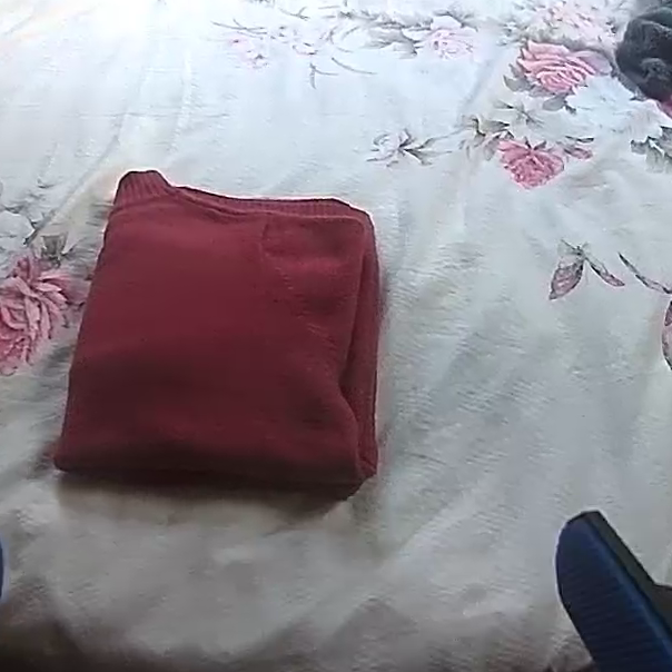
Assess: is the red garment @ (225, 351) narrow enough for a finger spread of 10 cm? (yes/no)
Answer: no
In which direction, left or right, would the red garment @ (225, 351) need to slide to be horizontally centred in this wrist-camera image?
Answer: right
